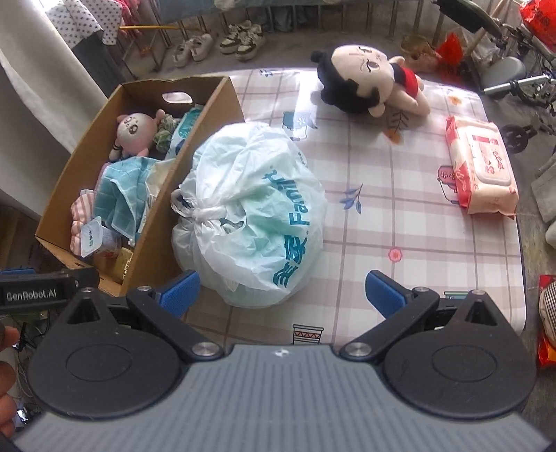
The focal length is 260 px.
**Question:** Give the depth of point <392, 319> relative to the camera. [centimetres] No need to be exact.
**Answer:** About 7 cm.

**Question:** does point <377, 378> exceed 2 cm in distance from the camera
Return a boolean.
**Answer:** True

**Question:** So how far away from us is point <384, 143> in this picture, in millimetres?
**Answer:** About 427 mm.

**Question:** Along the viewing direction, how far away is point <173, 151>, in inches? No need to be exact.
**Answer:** About 16 in.

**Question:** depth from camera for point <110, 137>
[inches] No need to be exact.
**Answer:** About 18 in.

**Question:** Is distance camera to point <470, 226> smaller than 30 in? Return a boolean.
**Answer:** True

